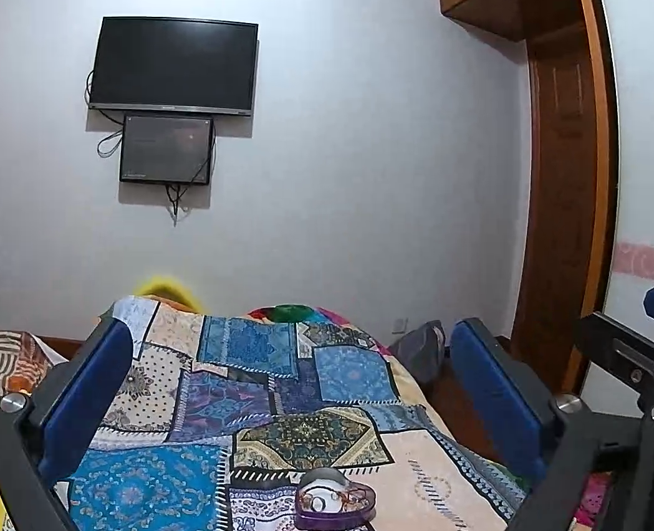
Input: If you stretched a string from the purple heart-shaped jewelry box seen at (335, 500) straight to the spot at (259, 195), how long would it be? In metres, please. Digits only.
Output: 1.449
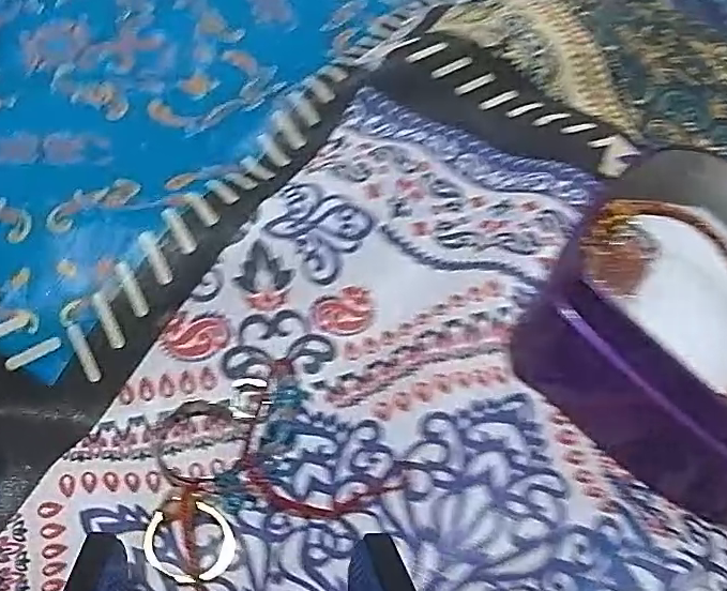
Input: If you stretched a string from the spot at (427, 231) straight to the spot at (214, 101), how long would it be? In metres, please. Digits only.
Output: 0.090
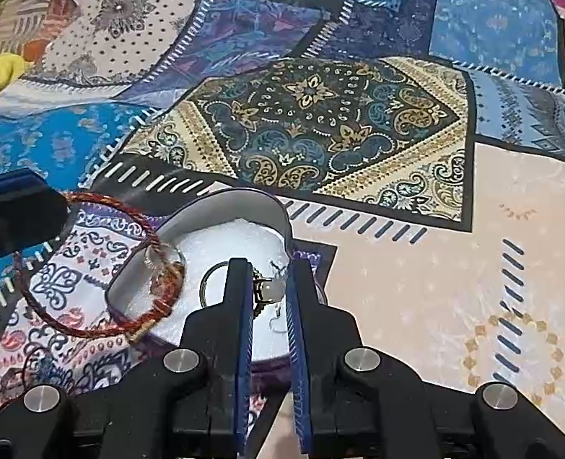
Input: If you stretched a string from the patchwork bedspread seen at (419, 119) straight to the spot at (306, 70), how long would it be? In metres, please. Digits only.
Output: 0.097
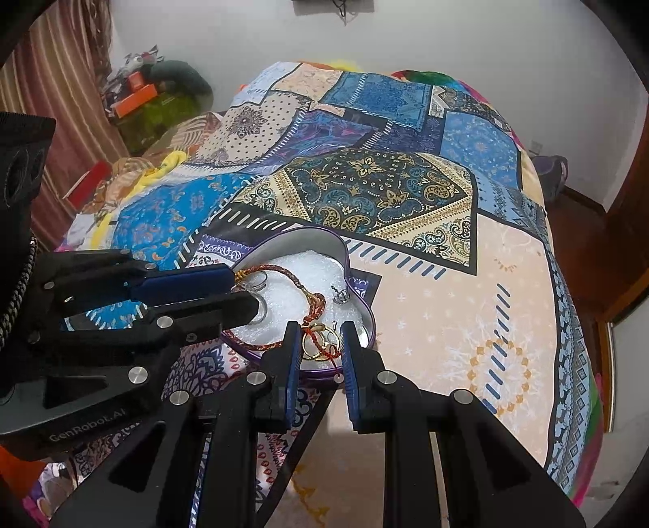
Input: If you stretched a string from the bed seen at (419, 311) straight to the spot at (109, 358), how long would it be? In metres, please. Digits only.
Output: 0.176
